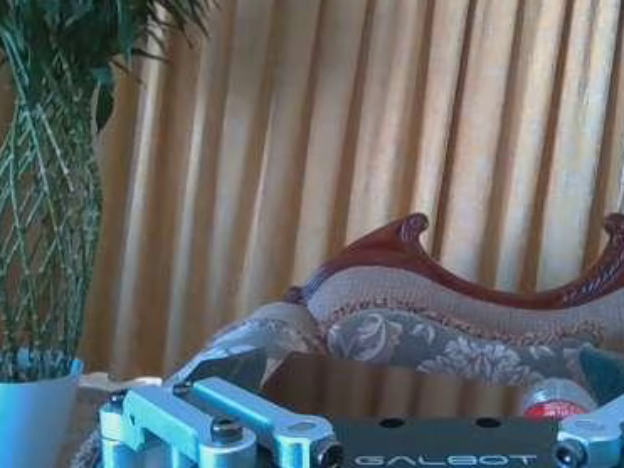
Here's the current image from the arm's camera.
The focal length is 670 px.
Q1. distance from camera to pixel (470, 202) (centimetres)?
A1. 232.8 centimetres

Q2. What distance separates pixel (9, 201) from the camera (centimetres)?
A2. 180.6 centimetres

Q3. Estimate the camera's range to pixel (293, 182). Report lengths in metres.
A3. 2.482 metres

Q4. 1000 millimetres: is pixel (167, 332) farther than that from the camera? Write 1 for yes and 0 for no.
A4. 1

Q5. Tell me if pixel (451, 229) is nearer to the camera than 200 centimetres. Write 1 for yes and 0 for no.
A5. 0

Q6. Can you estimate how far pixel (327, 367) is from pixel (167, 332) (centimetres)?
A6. 197.6 centimetres

